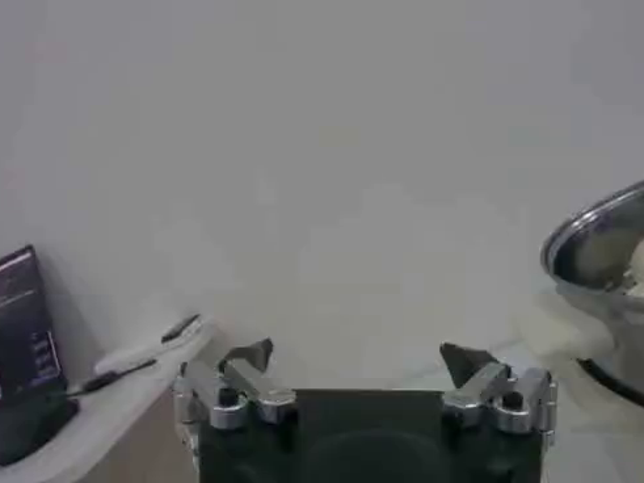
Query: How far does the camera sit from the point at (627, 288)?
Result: About 15 inches.
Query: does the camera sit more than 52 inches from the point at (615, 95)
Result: No.
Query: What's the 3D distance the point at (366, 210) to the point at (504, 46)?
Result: About 12 inches.
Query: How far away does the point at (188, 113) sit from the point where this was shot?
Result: About 27 inches.
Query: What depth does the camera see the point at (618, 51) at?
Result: About 21 inches.
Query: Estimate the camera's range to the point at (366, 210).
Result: About 26 inches.
